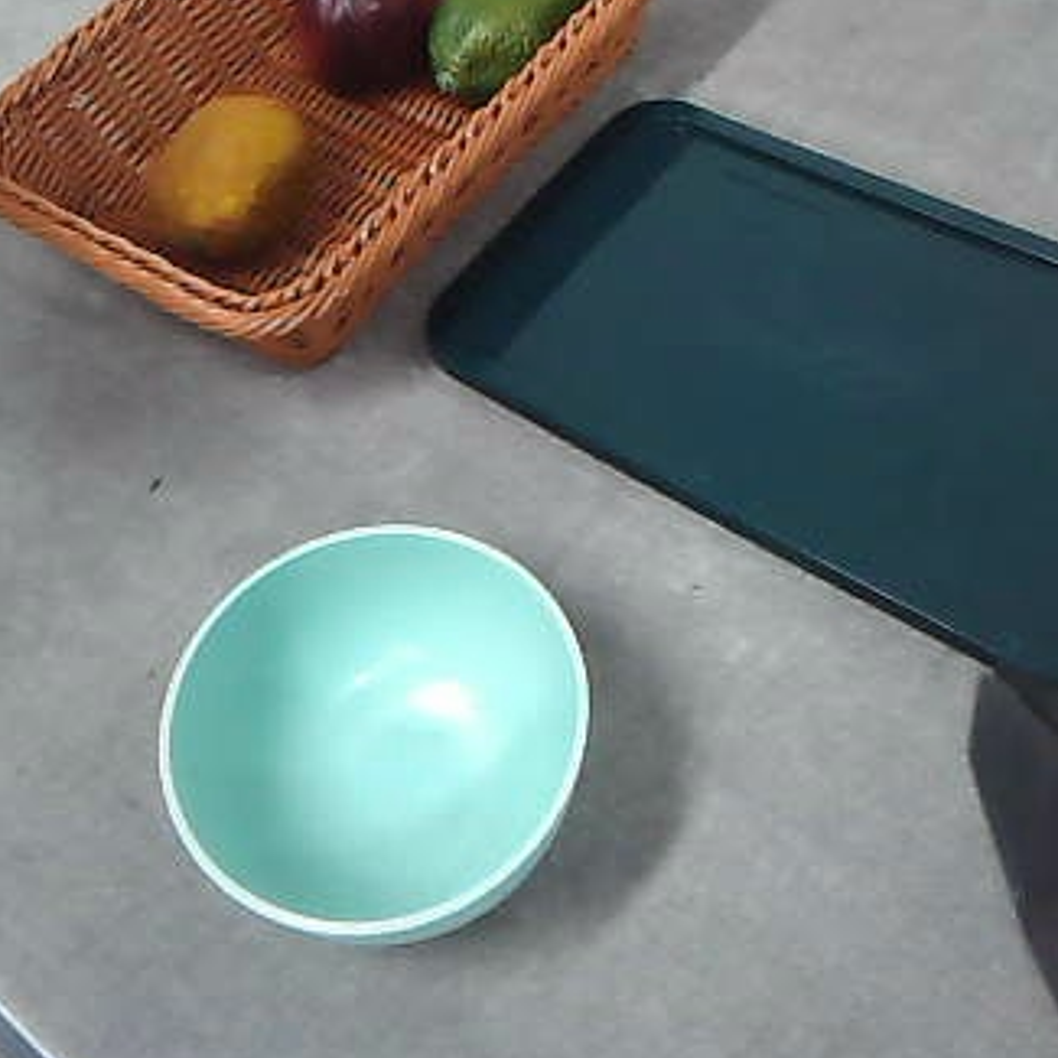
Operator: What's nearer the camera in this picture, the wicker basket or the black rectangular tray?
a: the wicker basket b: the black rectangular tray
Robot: b
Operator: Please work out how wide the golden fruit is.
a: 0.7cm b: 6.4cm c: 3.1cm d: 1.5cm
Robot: b
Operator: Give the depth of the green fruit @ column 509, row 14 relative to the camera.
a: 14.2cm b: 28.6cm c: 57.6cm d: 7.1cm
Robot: c
